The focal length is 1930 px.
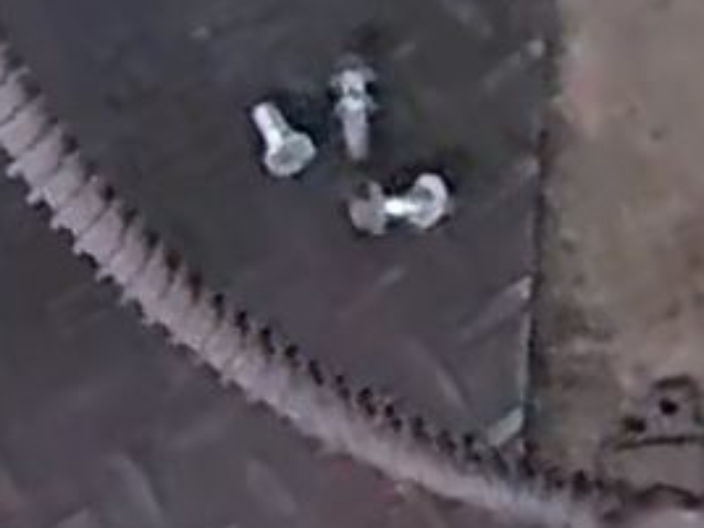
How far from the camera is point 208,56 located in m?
0.627

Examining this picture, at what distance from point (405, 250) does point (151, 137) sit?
0.287 ft

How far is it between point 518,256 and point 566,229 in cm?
1.9

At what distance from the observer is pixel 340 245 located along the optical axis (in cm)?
60.0

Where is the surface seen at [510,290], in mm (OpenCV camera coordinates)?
(50, 8, 603)

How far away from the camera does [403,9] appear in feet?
2.102

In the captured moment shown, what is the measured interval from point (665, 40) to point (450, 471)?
0.383 metres

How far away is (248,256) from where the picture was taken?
59.5 cm

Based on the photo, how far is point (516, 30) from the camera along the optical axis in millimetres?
639

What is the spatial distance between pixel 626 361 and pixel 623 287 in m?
0.025

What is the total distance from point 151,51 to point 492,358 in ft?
0.482

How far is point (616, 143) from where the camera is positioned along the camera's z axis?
0.630m

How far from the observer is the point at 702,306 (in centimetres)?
60.7

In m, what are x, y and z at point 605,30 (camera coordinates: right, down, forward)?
(0.085, -0.078, 0.646)

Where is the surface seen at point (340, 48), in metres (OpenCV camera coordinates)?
(-0.004, -0.070, 0.631)

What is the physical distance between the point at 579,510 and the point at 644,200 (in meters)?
0.342

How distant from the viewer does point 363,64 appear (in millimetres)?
622

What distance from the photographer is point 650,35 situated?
0.648 metres
